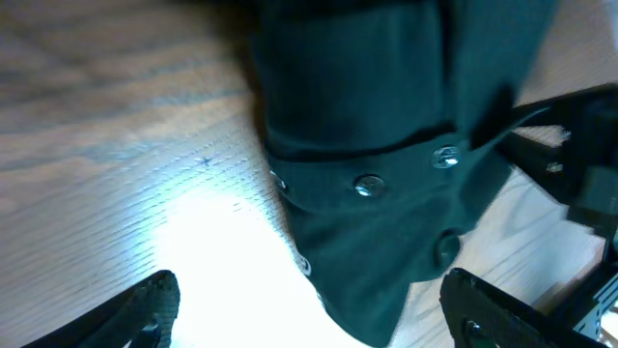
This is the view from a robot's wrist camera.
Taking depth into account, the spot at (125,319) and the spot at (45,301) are 13 cm apart.
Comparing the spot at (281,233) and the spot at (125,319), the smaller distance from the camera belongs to the spot at (125,319).
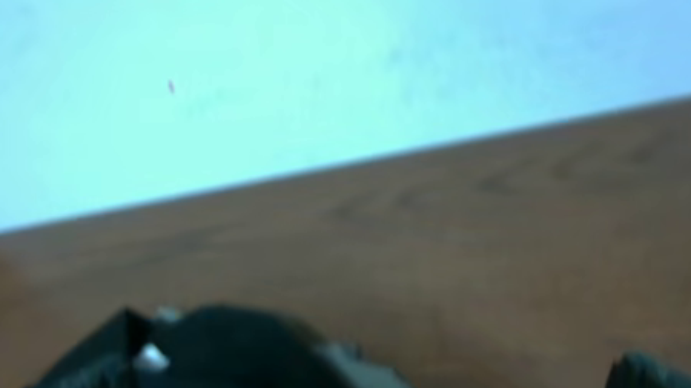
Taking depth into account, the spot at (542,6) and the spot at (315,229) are 39 cm apart.
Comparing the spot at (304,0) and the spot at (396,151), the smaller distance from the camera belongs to the spot at (304,0).
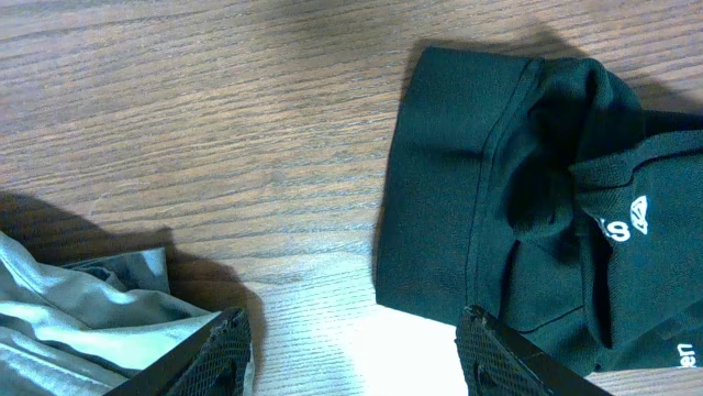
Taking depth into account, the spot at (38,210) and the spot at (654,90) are 43 cm apart.
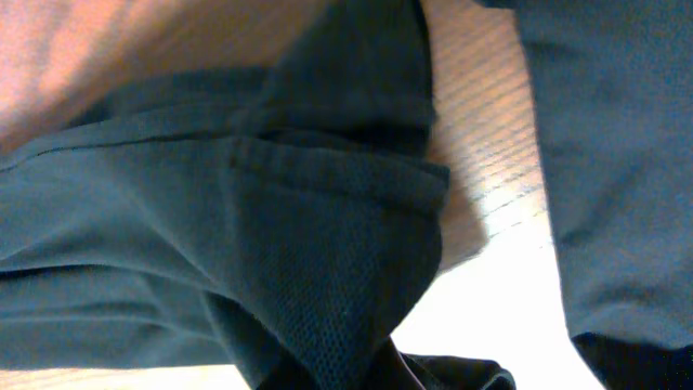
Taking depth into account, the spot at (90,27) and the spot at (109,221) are 10 cm apart.
